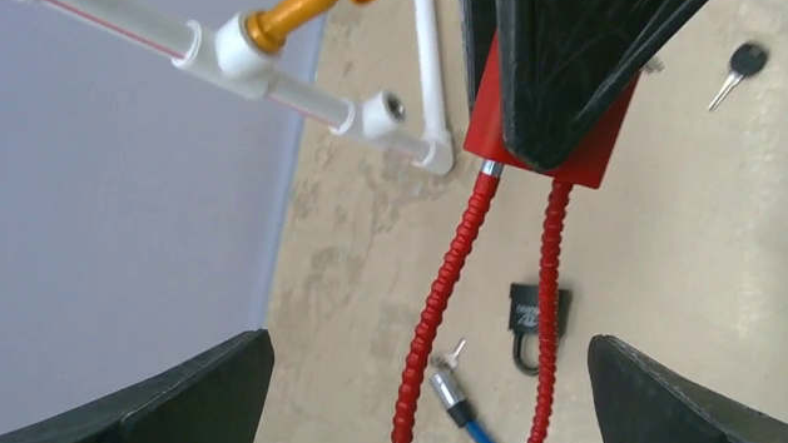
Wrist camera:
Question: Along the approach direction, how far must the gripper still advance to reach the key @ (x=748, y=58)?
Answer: 352 millimeters

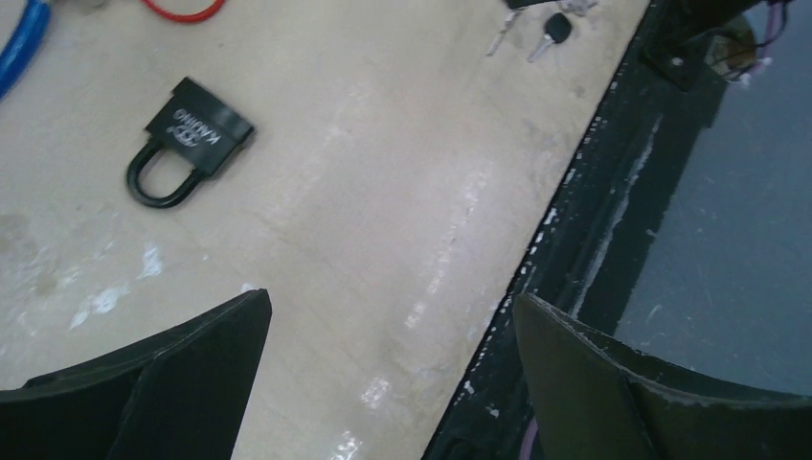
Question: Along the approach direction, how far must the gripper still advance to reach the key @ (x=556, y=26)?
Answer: 335 millimeters

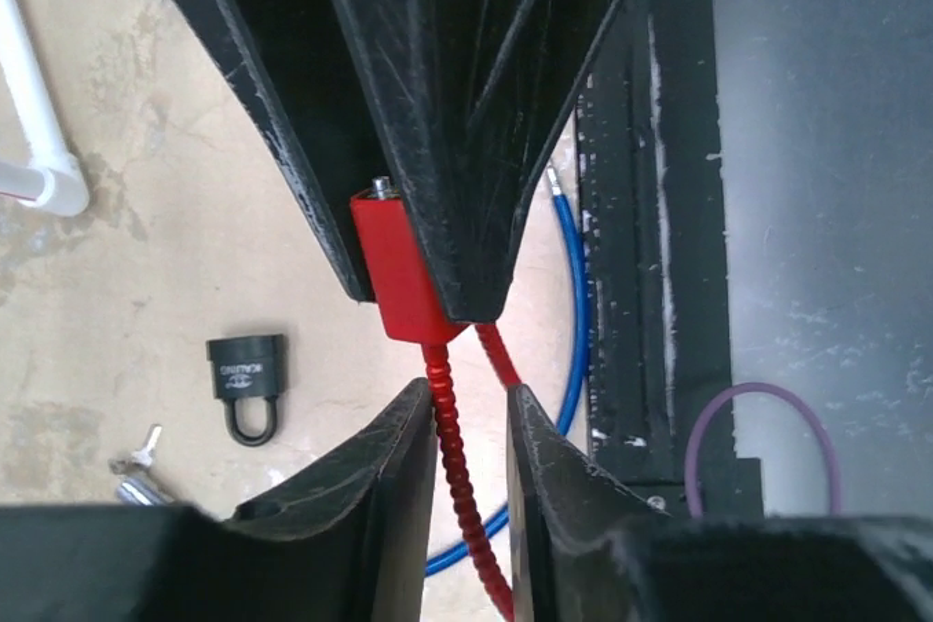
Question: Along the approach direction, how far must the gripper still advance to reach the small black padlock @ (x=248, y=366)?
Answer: 185 millimeters

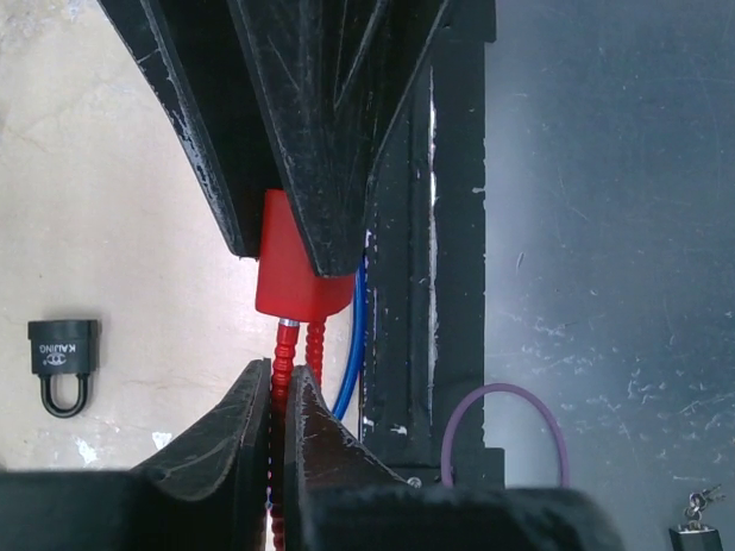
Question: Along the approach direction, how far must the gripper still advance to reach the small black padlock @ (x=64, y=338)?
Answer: 186 millimeters

